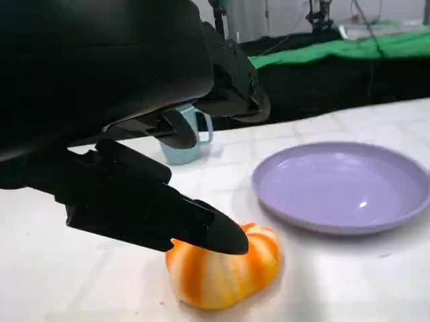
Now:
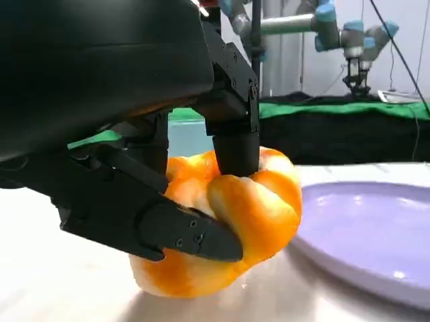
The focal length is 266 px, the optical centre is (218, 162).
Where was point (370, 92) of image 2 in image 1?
[332, 27]
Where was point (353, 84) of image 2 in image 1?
[316, 20]
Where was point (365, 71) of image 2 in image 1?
[327, 3]
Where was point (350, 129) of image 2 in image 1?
[313, 76]
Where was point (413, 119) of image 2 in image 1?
[366, 60]
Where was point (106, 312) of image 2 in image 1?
[157, 271]
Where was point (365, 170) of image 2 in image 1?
[323, 122]
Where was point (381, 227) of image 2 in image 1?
[326, 181]
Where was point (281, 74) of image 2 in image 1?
[246, 13]
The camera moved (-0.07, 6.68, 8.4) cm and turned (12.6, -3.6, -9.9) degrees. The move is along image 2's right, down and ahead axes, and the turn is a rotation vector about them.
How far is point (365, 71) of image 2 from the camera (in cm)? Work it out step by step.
In image 1: (327, 3)
Lens distortion: small
With the camera's turn undone = (327, 3) rotated by (-12.6, 3.6, 9.9) degrees = (356, 91)
Disparity in y = 91 - 71 = 20 px
Pixels from centre = 91 - 162 = -71 px
Depth = (focal length * move down - pixels from centre * move ahead) / disparity = (266 * 6.68 - (-71) * 8.4) / 20 = (1776.88 - (-596.4)) / 20 = 2373.28 / 20 = 118.7 cm
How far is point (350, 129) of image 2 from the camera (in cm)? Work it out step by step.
In image 1: (313, 76)
Lens distortion: small
With the camera's turn undone = (313, 76) rotated by (-12.6, 3.6, 9.9) degrees = (337, 154)
Disparity in y = 154 - 129 = 25 px
Pixels from centre = 154 - 162 = -8 px
Depth = (focal length * move down - pixels from centre * move ahead) / disparity = (266 * 6.68 - (-8) * 8.4) / 25 = (1776.88 - (-67.2)) / 25 = 1844.08 / 25 = 73.8 cm
